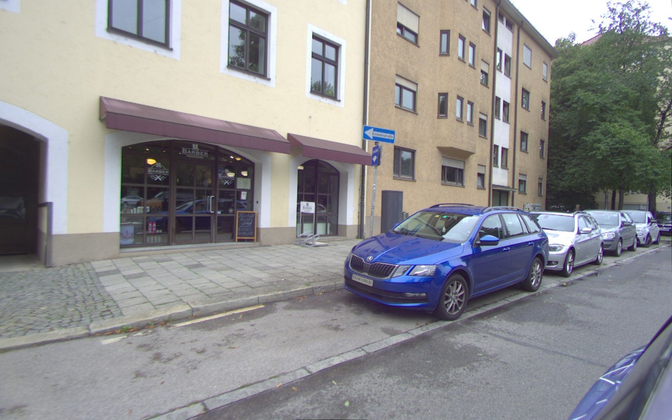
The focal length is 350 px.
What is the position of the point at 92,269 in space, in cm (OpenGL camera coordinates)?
(-450, -115, -654)

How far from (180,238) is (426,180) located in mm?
10255

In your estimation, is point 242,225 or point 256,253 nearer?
point 256,253

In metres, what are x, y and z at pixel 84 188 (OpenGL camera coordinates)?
(-5.01, 0.34, -7.04)

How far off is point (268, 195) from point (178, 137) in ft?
10.0

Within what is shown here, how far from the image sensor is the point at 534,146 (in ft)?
80.0

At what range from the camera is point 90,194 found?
7118 millimetres

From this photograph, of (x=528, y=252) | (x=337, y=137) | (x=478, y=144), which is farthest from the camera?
(x=478, y=144)

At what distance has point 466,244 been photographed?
191 inches

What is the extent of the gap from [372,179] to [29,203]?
10.1 m

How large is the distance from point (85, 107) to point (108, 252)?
2.89m

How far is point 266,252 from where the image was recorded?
8.64 m

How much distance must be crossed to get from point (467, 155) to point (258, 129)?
485 inches

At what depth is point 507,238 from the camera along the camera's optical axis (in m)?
5.57

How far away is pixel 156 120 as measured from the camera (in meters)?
7.15

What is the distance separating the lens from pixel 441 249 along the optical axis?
4618 mm

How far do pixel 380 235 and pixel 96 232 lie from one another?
19.2 ft

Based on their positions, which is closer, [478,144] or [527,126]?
[478,144]

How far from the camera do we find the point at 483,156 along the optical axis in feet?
62.5

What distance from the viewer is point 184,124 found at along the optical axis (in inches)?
297

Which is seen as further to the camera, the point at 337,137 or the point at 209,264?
the point at 337,137

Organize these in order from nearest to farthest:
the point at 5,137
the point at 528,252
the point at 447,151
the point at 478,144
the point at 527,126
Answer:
the point at 528,252
the point at 5,137
the point at 447,151
the point at 478,144
the point at 527,126

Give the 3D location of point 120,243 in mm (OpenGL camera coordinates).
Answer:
(-4569, -775, -7508)
